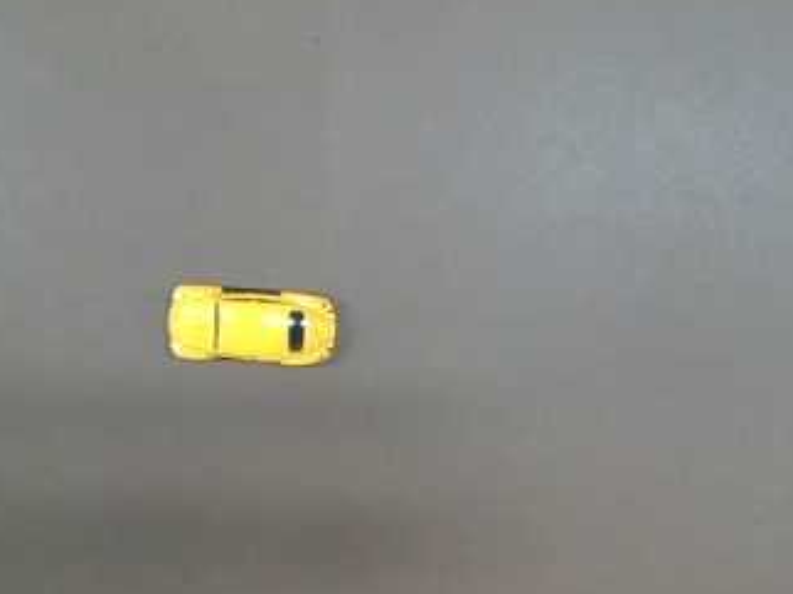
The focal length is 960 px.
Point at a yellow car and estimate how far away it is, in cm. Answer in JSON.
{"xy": [215, 319], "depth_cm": 58.4}
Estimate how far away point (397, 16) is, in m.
0.59
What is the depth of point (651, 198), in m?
0.60
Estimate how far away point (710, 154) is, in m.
0.60
